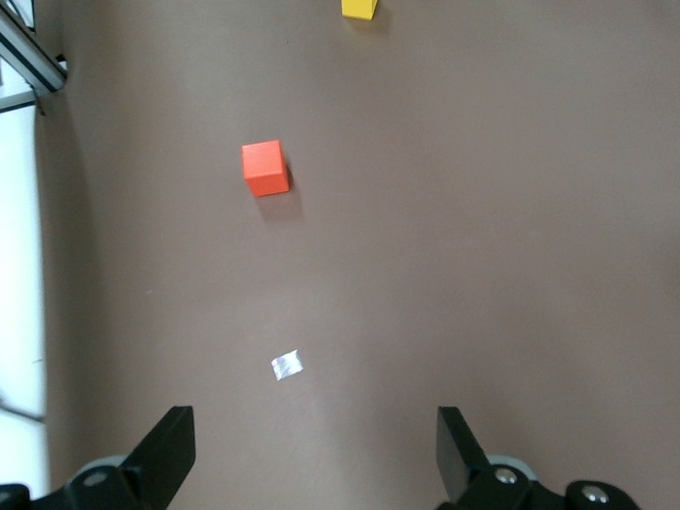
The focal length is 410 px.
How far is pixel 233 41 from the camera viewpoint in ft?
2.15

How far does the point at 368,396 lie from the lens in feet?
1.52

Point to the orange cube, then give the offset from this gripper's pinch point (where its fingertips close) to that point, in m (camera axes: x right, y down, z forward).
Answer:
[266,168], offset (-0.086, -0.176, 0.349)

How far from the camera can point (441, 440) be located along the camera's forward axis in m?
0.14

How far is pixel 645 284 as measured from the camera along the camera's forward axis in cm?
49.4

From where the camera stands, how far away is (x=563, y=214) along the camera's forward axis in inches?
20.88

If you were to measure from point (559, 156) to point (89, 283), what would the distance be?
645mm

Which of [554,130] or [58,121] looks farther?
[58,121]

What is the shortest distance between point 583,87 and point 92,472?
71.4 centimetres

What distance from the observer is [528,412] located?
45.1 centimetres

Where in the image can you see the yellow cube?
[359, 9]

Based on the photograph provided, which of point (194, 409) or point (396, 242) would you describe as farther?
point (396, 242)

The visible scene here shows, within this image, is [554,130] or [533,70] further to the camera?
[533,70]

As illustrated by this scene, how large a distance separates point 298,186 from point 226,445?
0.33m

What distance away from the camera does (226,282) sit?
1.701 ft

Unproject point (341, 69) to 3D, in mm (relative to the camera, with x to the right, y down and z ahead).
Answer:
(-3, -291, 627)

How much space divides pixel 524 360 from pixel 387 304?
0.555ft

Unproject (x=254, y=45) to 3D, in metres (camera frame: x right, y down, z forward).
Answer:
(-0.142, -0.342, 0.652)

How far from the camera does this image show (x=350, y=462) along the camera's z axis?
442 mm
